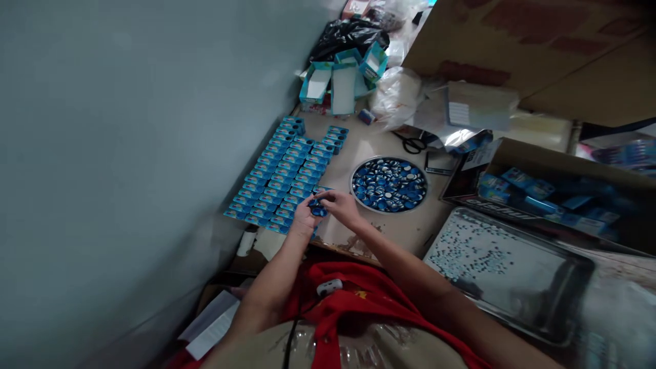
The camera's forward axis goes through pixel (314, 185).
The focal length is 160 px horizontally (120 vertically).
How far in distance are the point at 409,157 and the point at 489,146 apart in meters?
0.26

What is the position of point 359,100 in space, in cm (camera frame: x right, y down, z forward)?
(20.7, -52.4, 75.7)

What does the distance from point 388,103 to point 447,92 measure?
22.3cm

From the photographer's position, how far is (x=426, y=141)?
717 mm

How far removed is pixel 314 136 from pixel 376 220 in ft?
1.78

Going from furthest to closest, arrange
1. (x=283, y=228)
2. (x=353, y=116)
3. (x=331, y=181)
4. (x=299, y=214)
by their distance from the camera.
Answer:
(x=353, y=116), (x=331, y=181), (x=283, y=228), (x=299, y=214)

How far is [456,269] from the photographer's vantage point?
609 millimetres

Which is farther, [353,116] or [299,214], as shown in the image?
[353,116]

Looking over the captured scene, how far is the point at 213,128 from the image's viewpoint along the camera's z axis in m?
0.91

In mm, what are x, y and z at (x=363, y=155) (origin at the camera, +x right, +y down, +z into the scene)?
(211, -178, 703)

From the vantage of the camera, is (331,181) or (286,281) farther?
(331,181)

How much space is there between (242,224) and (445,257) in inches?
37.77

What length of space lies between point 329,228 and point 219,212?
1.434 ft

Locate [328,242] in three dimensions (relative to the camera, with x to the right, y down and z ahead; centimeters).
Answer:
(5.2, 28.5, 63.7)

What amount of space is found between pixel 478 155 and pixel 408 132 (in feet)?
0.91

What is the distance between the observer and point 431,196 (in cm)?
67.0

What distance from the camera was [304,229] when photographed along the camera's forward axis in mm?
418

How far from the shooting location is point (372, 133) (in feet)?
2.35

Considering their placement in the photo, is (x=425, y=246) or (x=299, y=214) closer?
(x=299, y=214)

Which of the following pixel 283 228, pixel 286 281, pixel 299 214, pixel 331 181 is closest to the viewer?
pixel 286 281

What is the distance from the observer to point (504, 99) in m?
0.67

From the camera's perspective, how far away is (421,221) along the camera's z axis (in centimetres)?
64.9

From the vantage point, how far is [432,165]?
2.264ft
